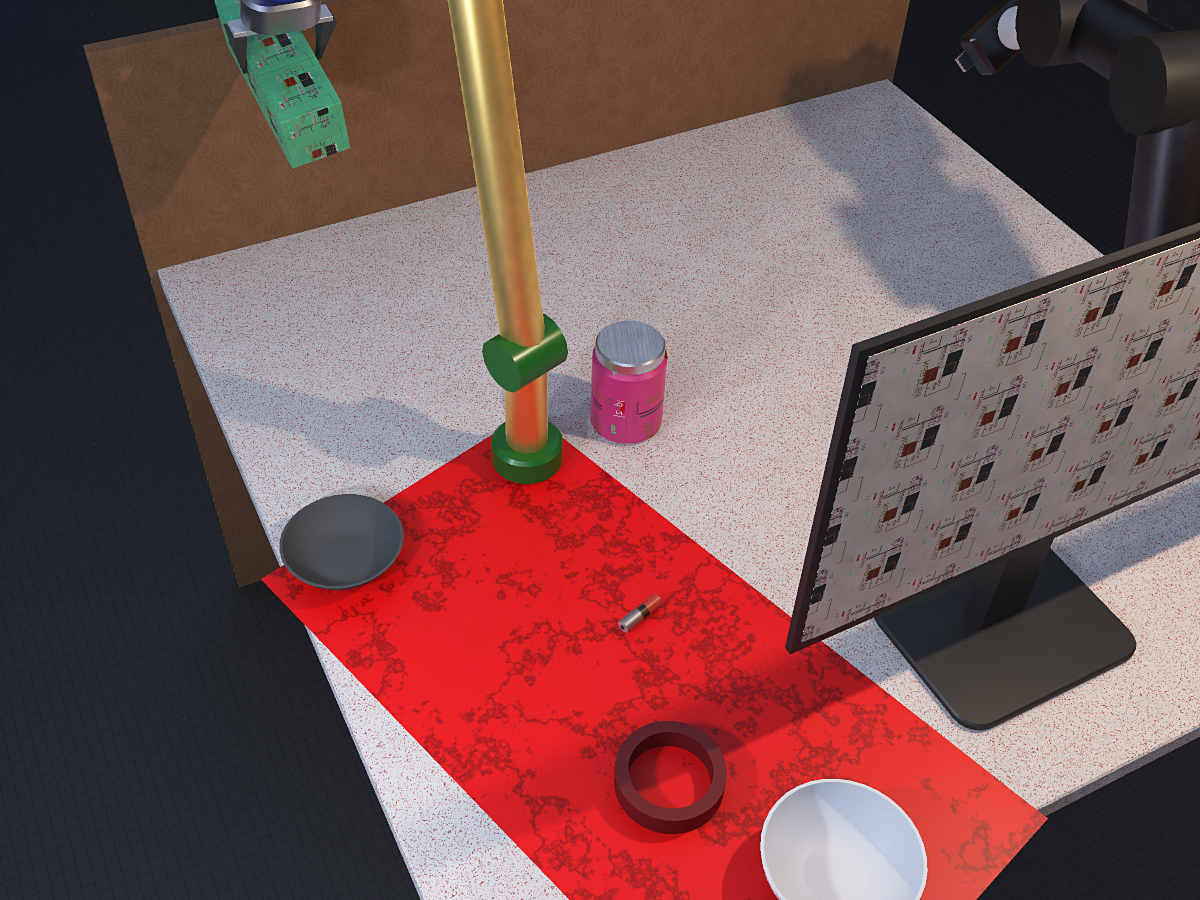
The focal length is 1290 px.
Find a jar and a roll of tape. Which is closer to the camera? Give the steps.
Jar: pixel (628, 382), depth ≈ 138.3 cm
Roll of tape: pixel (664, 815), depth ≈ 111.6 cm
Comparison: 111.6 < 138.3
Closer: roll of tape
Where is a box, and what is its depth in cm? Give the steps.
Pixel: (291, 92)
Edge pixels: (251, 90), (315, 56)
Apparent size = √((315 − 251)² + (90 − 56)²) = 72 px
Physical size ≈ 8.1 cm
Depth = focal length × physical size ÷ apparent size = 1290 × 8.1 ÷ 72 = 145.1 cm
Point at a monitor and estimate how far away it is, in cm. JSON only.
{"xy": [1005, 474], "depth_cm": 106.0}
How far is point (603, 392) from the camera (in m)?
1.409
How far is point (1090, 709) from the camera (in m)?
1.231
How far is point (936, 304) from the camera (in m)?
1.645
